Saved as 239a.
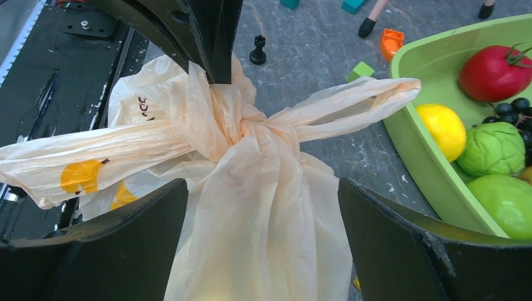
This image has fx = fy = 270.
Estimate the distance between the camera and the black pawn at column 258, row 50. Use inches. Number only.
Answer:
14.8
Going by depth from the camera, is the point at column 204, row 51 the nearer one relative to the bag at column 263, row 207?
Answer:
Yes
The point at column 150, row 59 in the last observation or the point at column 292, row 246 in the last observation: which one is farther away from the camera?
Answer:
point at column 150, row 59 in the last observation
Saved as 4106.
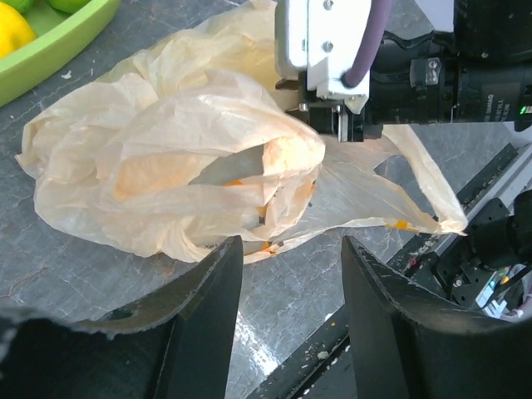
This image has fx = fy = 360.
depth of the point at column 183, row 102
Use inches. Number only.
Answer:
7.7
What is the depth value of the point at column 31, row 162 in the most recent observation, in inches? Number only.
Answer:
12.2
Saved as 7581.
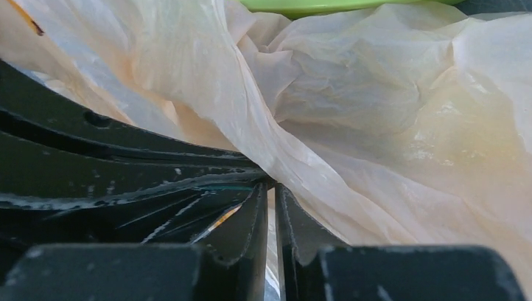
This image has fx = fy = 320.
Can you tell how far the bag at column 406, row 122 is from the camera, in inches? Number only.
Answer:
8.0
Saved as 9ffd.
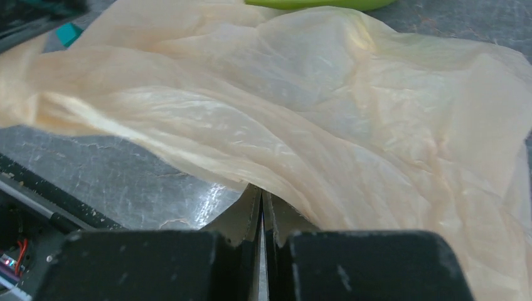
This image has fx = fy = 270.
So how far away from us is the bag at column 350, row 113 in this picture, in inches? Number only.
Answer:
9.7
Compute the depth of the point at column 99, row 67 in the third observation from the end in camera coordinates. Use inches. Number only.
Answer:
15.0
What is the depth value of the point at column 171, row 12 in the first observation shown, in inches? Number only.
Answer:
4.7
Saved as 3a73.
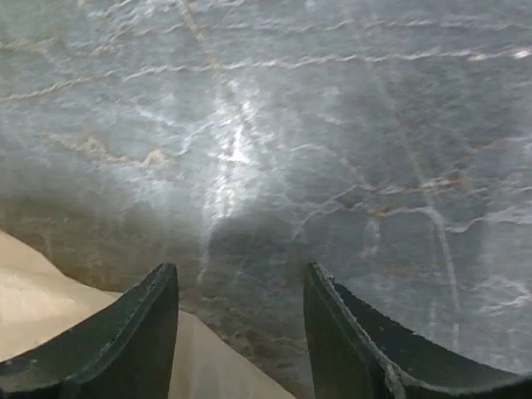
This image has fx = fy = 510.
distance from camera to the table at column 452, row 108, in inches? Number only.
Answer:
5.2
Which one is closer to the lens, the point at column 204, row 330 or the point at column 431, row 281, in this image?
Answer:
point at column 431, row 281
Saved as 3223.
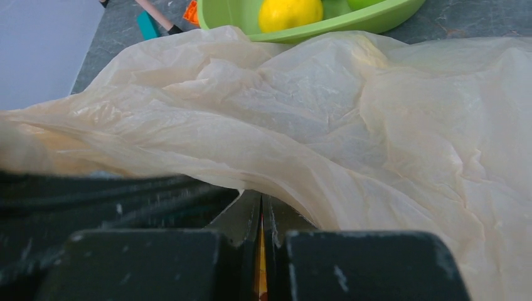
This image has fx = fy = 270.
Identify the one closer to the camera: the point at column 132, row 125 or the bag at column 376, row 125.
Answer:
point at column 132, row 125
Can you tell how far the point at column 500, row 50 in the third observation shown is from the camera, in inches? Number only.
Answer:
7.4
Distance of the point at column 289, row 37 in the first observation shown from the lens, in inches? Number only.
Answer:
16.5
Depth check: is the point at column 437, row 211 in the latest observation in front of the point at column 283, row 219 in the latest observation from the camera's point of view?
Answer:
No
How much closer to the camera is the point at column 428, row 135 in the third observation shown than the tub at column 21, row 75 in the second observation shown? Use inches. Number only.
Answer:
3.8
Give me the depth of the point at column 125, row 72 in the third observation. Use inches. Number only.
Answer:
8.1
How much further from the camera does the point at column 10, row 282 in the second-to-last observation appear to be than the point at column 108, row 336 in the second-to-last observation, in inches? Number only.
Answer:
4.6
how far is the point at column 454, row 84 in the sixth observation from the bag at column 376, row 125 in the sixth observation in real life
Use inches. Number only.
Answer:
2.7
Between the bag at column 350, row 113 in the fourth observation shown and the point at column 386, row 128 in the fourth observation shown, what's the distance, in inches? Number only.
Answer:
1.4
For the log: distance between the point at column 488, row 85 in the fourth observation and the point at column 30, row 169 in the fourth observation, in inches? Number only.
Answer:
22.3
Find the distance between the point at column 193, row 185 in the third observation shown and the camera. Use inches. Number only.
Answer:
4.9
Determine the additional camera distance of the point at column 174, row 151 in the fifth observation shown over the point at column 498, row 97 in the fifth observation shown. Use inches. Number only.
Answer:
1.2
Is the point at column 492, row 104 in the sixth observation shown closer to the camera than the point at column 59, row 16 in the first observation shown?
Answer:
Yes
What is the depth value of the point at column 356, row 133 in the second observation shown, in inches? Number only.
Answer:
9.2
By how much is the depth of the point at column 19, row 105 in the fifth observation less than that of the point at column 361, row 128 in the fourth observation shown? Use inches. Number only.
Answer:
2.9
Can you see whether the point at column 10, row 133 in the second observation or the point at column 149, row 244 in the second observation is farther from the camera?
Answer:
point at column 10, row 133 in the second observation
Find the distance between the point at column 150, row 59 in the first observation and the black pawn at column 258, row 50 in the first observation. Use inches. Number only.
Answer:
5.9
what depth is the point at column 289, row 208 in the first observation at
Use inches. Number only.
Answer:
6.9
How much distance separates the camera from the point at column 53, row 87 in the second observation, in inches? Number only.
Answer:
14.1
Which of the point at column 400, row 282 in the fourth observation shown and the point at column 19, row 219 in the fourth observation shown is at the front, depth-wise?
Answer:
point at column 400, row 282 in the fourth observation shown
